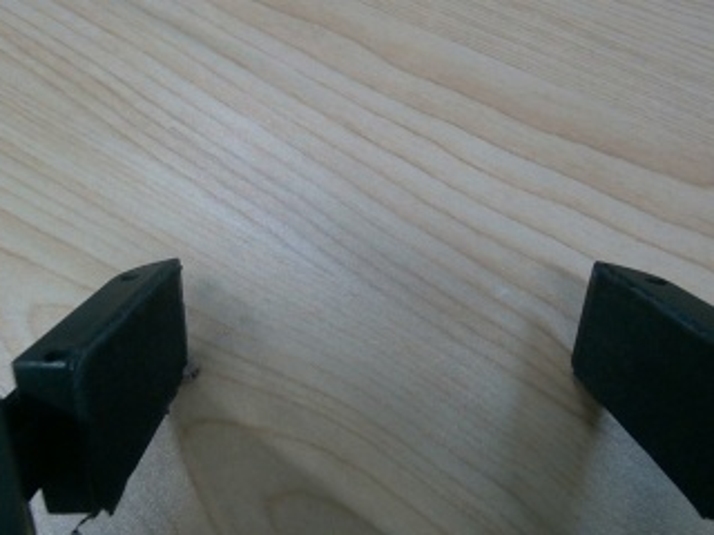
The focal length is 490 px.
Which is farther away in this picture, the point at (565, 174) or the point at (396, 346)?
The point at (565, 174).
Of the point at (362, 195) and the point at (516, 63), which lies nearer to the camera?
The point at (362, 195).
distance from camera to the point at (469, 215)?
12.1 cm.
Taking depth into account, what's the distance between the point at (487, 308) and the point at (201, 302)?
6.4 cm.
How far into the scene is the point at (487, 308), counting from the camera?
11.0 cm.
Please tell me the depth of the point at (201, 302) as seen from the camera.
10.8 cm.
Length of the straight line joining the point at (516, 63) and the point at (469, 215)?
5.7 cm.
